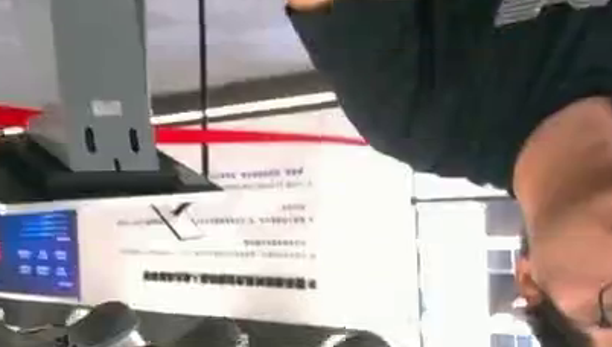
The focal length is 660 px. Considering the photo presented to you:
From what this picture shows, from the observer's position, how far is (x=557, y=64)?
786 millimetres

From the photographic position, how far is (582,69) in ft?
2.59

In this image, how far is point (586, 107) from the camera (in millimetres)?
790

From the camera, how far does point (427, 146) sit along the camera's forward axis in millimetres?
840

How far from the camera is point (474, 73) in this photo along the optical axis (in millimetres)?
788

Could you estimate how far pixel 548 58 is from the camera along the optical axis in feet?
2.58

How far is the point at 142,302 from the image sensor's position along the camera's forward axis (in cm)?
680.5
